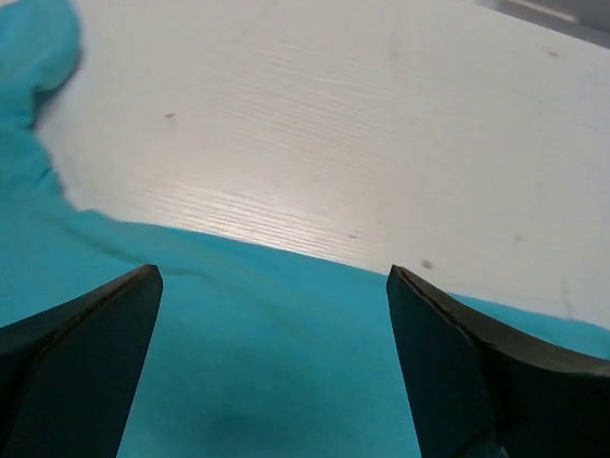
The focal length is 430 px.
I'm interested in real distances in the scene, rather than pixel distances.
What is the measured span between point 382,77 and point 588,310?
22.8 cm

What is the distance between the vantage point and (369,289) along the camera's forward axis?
0.954 ft

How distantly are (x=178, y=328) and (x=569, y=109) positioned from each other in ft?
1.11

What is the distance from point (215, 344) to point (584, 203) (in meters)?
0.29

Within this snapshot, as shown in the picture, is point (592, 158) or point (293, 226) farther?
point (592, 158)

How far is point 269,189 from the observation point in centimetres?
29.5

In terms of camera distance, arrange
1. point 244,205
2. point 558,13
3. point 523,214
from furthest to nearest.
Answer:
point 558,13
point 523,214
point 244,205

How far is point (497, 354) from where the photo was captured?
3.02 inches

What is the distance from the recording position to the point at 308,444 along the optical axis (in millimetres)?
268

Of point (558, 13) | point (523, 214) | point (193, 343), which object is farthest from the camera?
point (558, 13)

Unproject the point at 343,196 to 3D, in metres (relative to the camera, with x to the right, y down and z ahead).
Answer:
(0.027, -0.023, 0.301)

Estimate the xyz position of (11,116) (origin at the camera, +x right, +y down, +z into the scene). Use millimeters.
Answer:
(-193, -74, 271)

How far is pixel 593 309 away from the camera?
31.1cm

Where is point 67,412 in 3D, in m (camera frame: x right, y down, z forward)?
(-0.050, 0.039, 0.087)

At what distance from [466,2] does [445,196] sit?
16.6 cm

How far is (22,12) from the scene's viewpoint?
11.41 inches

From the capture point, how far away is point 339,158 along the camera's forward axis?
1.003 feet

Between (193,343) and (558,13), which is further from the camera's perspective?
(558,13)

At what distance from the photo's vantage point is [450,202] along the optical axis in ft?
1.02

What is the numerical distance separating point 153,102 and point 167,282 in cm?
12.7

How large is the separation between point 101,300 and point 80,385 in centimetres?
2.1

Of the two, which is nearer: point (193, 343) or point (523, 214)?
point (193, 343)

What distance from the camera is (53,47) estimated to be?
286mm
